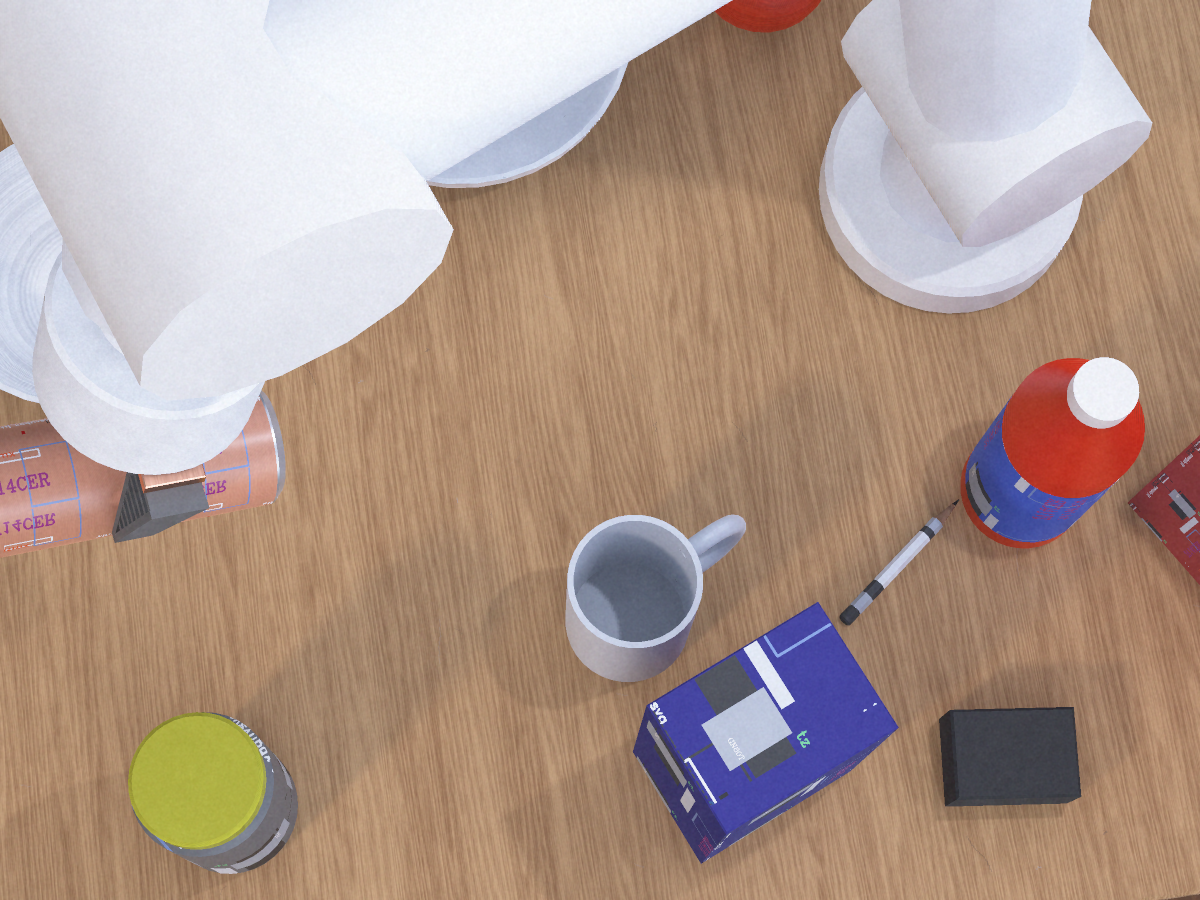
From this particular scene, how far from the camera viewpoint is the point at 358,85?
65.4 cm

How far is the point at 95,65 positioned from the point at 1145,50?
765mm

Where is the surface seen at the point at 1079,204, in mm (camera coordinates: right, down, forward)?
(258, -132, 1191)

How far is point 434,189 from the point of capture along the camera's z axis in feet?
4.00

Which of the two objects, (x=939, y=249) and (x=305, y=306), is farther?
(x=939, y=249)

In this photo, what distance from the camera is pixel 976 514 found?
116.3 cm

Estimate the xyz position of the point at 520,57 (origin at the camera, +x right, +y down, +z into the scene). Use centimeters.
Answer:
(-2.4, -11.8, 66.4)

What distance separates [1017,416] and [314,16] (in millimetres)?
501

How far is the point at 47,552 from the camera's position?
3.808ft

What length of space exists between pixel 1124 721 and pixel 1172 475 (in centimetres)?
13.6

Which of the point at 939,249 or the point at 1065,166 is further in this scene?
the point at 939,249

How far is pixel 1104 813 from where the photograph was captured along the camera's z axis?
3.735 feet

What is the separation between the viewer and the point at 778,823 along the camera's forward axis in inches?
44.61

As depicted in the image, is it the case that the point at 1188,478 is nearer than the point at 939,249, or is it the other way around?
the point at 1188,478

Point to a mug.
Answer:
(639, 592)

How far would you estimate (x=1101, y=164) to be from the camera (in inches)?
42.73

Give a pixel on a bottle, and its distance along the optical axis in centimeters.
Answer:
(1053,450), 103.7 centimeters

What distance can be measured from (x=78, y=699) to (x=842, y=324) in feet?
1.48

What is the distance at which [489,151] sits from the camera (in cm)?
121.6
